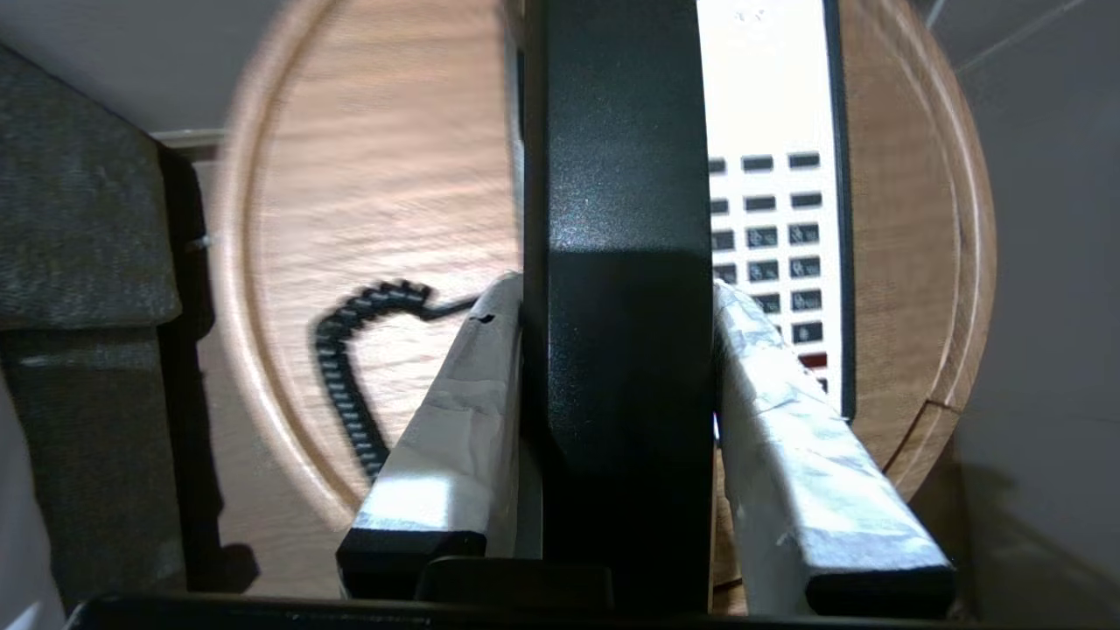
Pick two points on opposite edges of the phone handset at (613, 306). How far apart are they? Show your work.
Physical size ~ 3.2 cm
Endpoints: (524, 306), (710, 306)
Apparent size = 710 - 524 = 186 px
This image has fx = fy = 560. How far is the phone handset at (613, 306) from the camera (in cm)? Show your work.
Depth = focal length * physical size / apparent size = 560 * 3.2 / 186 = 9.6 cm
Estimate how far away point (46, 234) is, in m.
0.511
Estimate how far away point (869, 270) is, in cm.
29.4
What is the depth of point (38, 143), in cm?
51.6
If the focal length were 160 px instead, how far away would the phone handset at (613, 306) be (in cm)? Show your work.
Depth = focal length * physical size / apparent size = 160 * 3.2 / 186 = 2.8 cm
